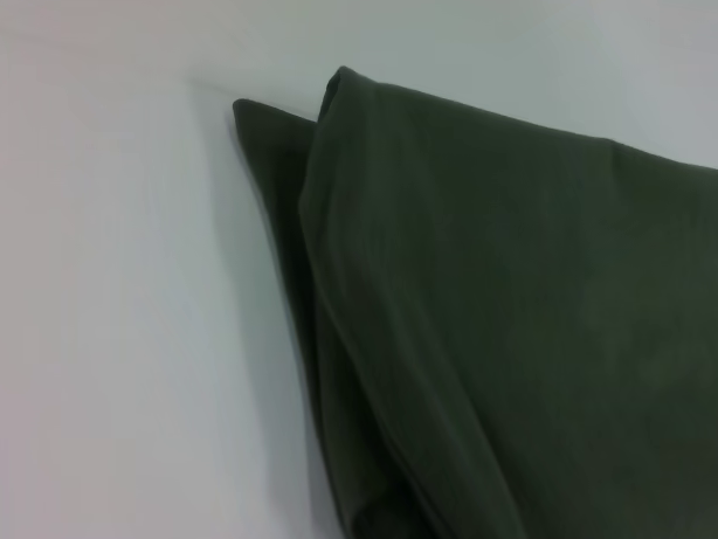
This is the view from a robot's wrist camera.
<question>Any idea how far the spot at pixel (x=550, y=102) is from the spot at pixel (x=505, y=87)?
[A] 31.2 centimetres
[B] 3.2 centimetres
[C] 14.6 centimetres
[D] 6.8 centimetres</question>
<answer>B</answer>
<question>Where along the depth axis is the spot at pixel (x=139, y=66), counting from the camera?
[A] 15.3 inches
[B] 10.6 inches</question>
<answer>B</answer>
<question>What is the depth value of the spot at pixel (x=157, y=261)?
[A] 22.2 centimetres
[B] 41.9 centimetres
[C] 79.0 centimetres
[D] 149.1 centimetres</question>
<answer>A</answer>
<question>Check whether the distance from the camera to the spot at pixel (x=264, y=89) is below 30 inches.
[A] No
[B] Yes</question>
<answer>B</answer>
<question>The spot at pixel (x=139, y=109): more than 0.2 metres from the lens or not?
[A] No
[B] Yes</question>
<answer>B</answer>
